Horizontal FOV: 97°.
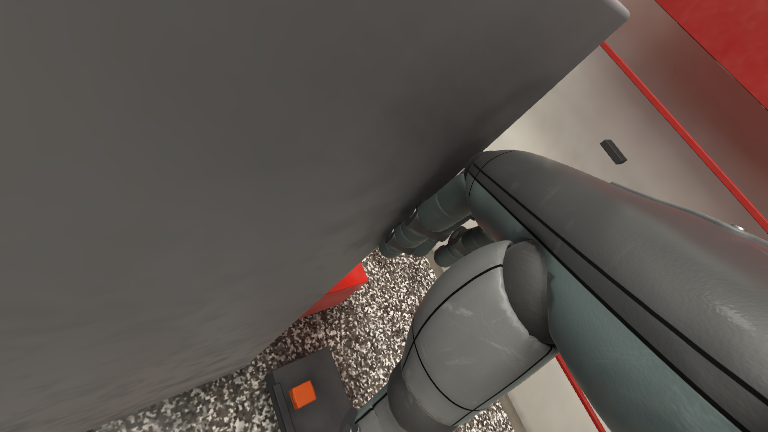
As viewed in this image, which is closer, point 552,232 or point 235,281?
point 552,232

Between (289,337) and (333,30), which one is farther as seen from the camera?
(289,337)

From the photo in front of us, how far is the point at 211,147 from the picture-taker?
0.283 ft

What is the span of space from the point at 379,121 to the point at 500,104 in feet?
0.18

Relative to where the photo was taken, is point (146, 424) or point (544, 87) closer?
point (544, 87)

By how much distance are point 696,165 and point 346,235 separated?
1546 mm

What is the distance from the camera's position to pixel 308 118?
0.09 meters

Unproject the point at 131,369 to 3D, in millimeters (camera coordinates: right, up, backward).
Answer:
(-185, -113, -250)

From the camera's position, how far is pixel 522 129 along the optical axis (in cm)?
168.5

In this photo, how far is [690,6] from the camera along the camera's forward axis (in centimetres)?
88.1

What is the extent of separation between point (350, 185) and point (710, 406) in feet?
0.38

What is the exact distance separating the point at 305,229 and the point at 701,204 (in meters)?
1.59

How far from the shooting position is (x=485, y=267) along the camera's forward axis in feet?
0.29

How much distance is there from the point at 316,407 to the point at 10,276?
0.50m

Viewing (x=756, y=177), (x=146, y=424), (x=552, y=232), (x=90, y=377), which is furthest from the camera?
(x=756, y=177)

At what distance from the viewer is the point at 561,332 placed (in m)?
0.07

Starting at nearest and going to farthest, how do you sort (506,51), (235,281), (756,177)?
1. (506,51)
2. (235,281)
3. (756,177)

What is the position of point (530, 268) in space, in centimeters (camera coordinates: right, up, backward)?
(3.5, -1.3, -8.2)

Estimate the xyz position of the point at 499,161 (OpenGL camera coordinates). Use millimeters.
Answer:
(41, 19, -120)

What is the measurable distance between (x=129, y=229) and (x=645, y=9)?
68.93 inches

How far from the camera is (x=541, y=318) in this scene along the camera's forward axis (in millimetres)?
79

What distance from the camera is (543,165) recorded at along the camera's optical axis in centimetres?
10.5

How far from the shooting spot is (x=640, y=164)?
1342mm
